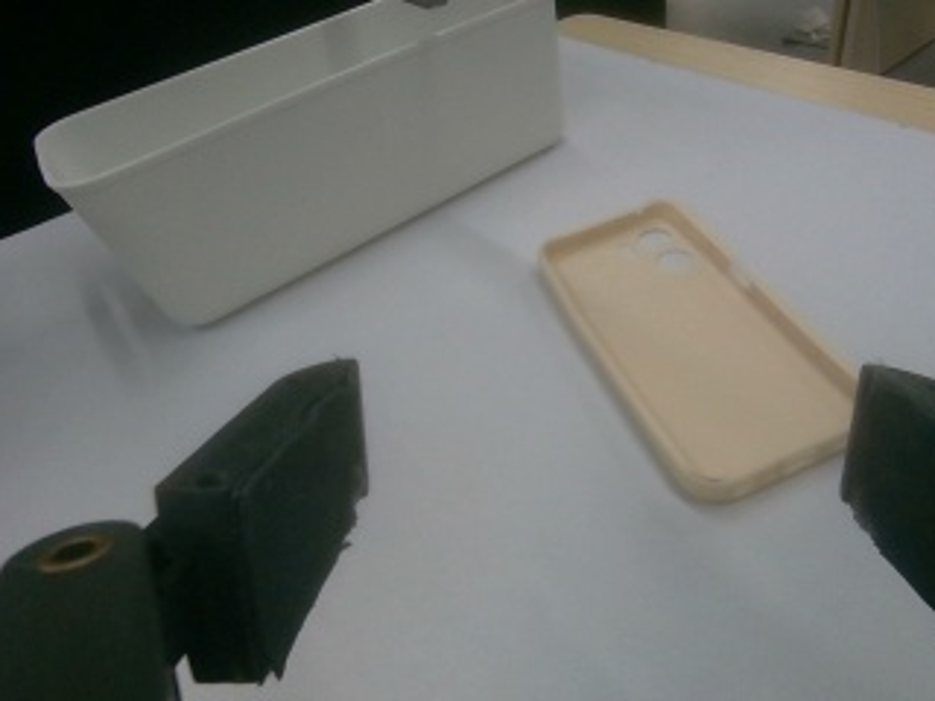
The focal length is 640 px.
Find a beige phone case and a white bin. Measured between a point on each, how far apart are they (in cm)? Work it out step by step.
Beige phone case: at (702, 343), depth ≈ 27.2 cm
White bin: at (290, 150), depth ≈ 30.7 cm
Gap across the image ≈ 21.3 cm
Depth gap = 30.7 - 27.2 = 3.5 cm
Total distance = sqrt(gap across the image^2 + depth gap^2) = sqrt(21.3^2 + 3.5^2) = 21.6 cm
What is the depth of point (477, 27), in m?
0.333
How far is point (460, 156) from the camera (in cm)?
36.9
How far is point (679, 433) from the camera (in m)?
0.241
